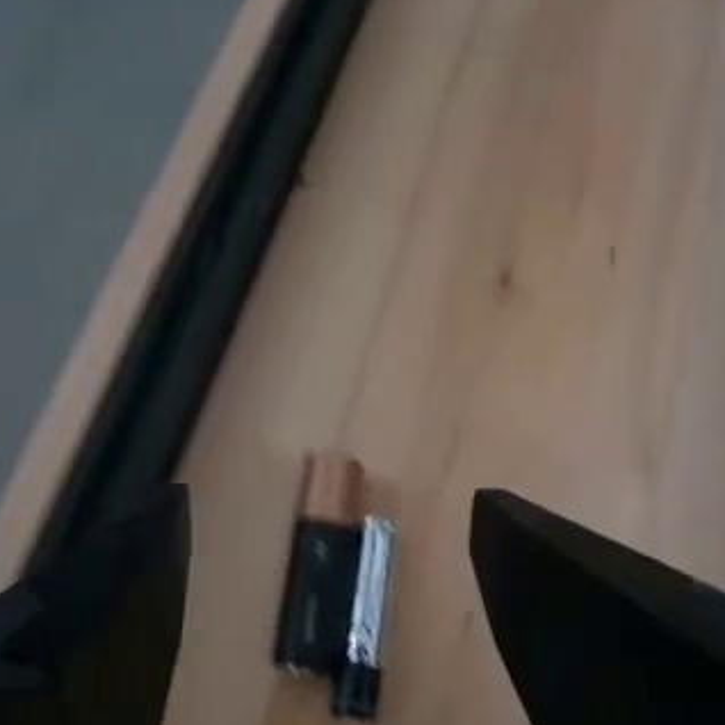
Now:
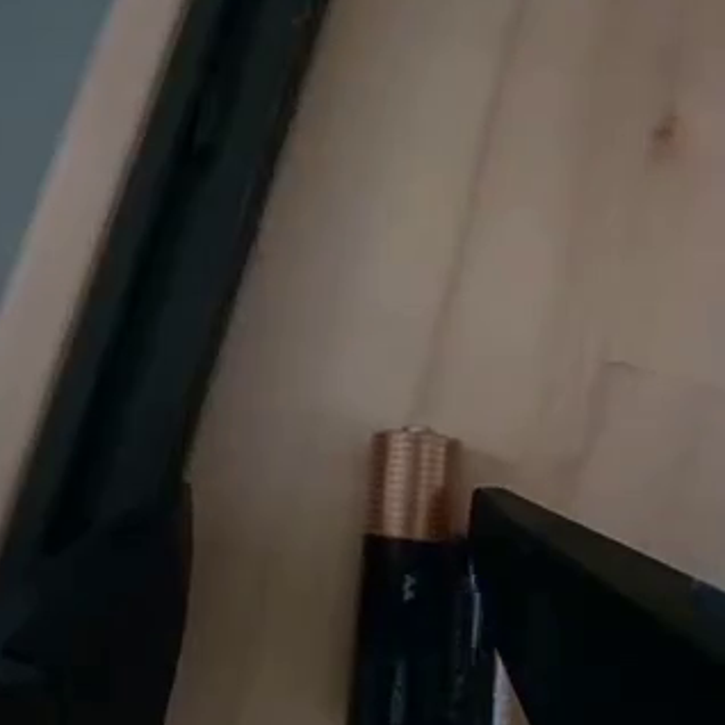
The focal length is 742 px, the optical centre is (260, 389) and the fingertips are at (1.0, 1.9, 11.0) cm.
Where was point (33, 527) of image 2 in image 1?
[63, 523]
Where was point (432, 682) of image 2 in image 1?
[333, 614]
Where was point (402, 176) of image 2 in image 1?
[334, 299]
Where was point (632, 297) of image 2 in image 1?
[479, 381]
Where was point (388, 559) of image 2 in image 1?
[308, 533]
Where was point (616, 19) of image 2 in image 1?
[477, 210]
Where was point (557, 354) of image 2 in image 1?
[428, 413]
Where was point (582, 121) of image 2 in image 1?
[452, 271]
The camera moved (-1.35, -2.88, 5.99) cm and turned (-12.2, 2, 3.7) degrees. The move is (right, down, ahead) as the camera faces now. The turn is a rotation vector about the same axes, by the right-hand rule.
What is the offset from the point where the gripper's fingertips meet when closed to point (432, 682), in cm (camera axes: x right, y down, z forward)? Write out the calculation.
Match in image 1: (333, 614)
Lens distortion: small
Without the rotation = (333, 614) rotated by (12.2, -2, -3.7) degrees = (313, 445)
Disparity in y = 445 - 682 = -237 px
Pixels from centre = 445 - 389 = 56 px
Depth = (focal length * move down - pixels from centre * move ahead) / disparity = (742 * (-2.88) - 56 * 5.99) / (-237) = (-2136.96 - 335.44) / (-237) = -2472.4 / (-237) = 10.4 cm
Right of the camera = (x - centre x) * depth / focal length = (432 - 260) * 10.4 / 742 = 2.4 cm
Down from the camera = (y - centre y) * depth / focal length = (682 - 389) * 10.4 / 742 = 4.1 cm
Offset = (right, down, depth) - fingertips = (2.4, 4.1, 10.4) - (1.0, 1.9, 11.0) = (1.4, 2.2, -0.6) cm
Between the fingers? no
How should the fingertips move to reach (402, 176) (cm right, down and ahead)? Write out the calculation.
Match in image 1: (334, 299)
Lens distortion: small
Without the rotation = (334, 299) rotated by (12.2, -2, -3.7) degrees = (299, 128)
Disparity in x = 299 - 402 = -103 px
Pixels from centre = 299 - 260 = 39 px
Depth = (focal length * move right - pixels from centre * move ahead) / disparity = (742 * (-1.35) - 39 * 5.99) / (-103) = (-1001.7 - 233.61) / (-103) = -1235.31 / (-103) = 12.0 cm
Right of the camera = (x - centre x) * depth / focal length = (402 - 260) * 12.0 / 742 = 2.3 cm
Down from the camera = (y - centre y) * depth / focal length = (176 - 389) * 12.0 / 742 = -3.4 cm
Offset = (right, down, depth) - fingertips = (2.3, -3.4, 12.0) - (1.0, 1.9, 11.0) = (1.3, -5.3, 1.0) cm
Between the fingers? no
